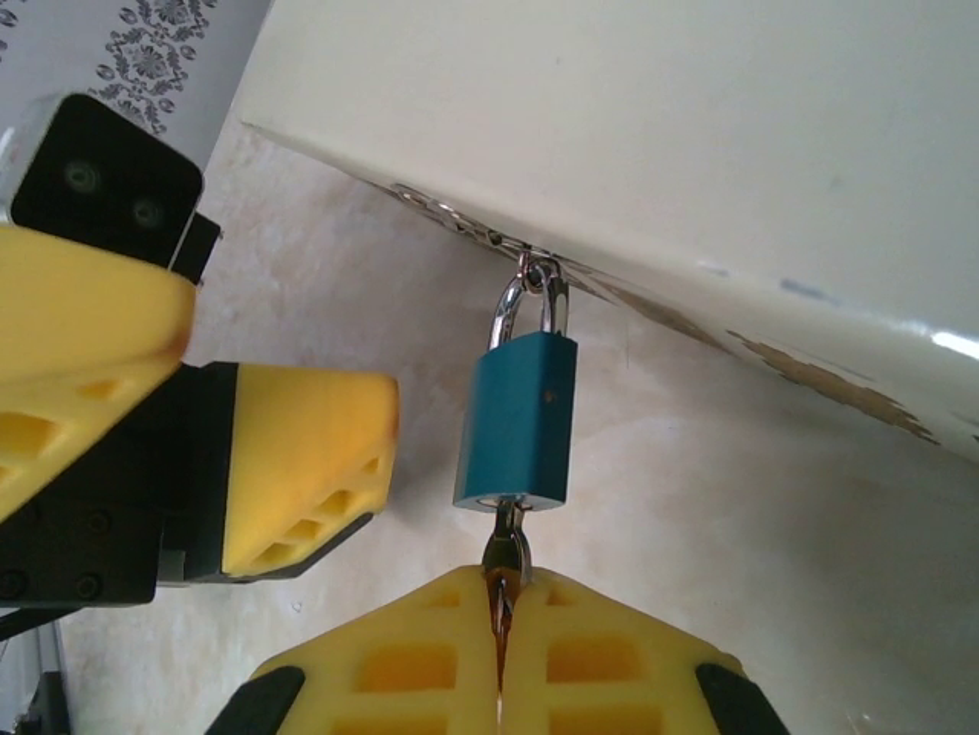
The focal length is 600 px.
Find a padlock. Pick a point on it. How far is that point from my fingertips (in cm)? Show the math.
Where the fingertips would meet: at (493, 601), depth: about 9.3 cm
Padlock: at (514, 452), depth: about 8.5 cm
Ahead = object depth - fingertip depth = 8.5 - 9.3 = -0.8 cm
Right of the fingertips: about 0.3 cm
Down from the fingertips: about -2.4 cm
Straight-line distance = sqrt(ahead^2 + right^2 + down^2) = sqrt((-0.8)^2 + 0.3^2 + (-2.4)^2) = 2.5 cm
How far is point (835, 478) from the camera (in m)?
0.108
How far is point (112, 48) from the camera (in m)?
0.573
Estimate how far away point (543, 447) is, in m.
0.084
